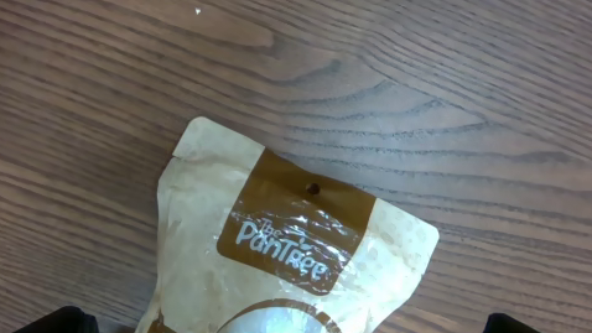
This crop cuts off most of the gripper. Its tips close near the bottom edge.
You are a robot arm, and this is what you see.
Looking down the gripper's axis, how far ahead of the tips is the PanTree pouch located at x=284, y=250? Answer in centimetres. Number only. 10.9
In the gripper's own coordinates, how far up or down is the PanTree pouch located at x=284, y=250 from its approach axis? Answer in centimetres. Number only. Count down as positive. 5.2
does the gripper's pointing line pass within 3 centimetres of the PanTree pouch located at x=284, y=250 No
